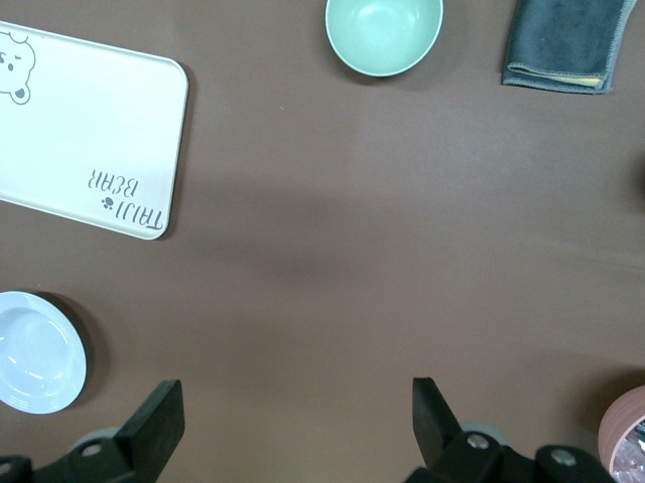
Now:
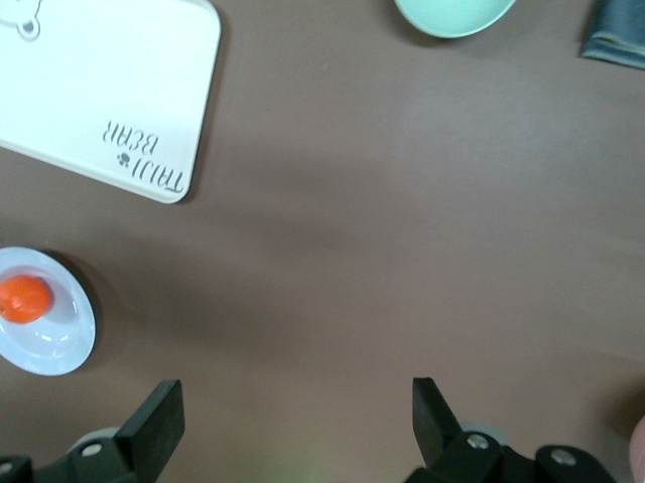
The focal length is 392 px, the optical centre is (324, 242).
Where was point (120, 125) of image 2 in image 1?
[103, 172]
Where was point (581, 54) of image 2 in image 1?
[502, 82]
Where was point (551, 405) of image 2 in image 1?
[522, 405]
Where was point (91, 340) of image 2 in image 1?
[82, 375]
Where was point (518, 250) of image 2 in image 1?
[471, 259]
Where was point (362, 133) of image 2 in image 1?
[319, 164]
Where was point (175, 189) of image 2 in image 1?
[156, 227]
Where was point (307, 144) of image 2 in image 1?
[272, 177]
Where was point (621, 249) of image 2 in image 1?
[564, 251]
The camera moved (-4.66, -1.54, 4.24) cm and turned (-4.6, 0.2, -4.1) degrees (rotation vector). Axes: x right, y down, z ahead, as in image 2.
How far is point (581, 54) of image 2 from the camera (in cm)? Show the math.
In image 1: (502, 82)
Lens distortion: small
Corrected for the turn = (502, 82) rotated by (4.6, -0.2, 4.1) degrees = (519, 58)
Disparity in x = 519 - 581 = -62 px
Pixels from centre = 519 - 324 = 195 px
Depth = (focal length · move right - pixels from centre · move ahead) / disparity = (392 · (-4.66) - 195 · 4.24) / (-62) = (-1826.72 - 826.8) / (-62) = -2653.52 / (-62) = 42.8 cm
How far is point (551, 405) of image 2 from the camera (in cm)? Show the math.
In image 1: (522, 405)
Lens distortion: small
Corrected for the turn = (522, 405) rotated by (4.6, -0.2, 4.1) degrees = (504, 382)
Disparity in x = 504 - 551 = -47 px
Pixels from centre = 504 - 324 = 180 px
Depth = (focal length · move right - pixels from centre · move ahead) / disparity = (392 · (-4.66) - 180 · 4.24) / (-47) = (-1826.72 - 763.2) / (-47) = -2589.92 / (-47) = 55.1 cm
